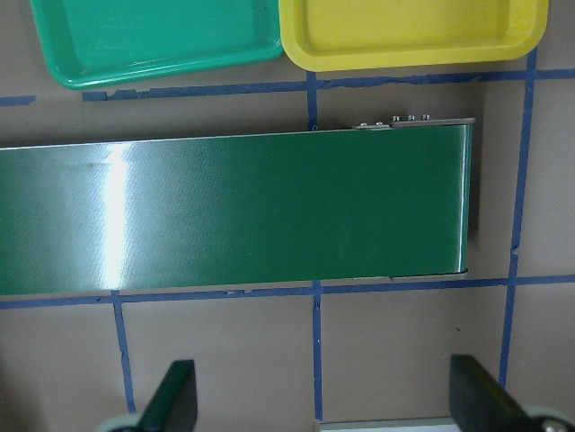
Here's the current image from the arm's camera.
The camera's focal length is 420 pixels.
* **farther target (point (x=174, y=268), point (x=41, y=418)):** point (x=41, y=418)
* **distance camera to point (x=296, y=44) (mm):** 413
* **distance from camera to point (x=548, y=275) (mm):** 510
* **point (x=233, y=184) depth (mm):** 408
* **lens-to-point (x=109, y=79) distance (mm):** 423
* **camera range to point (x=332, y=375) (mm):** 544
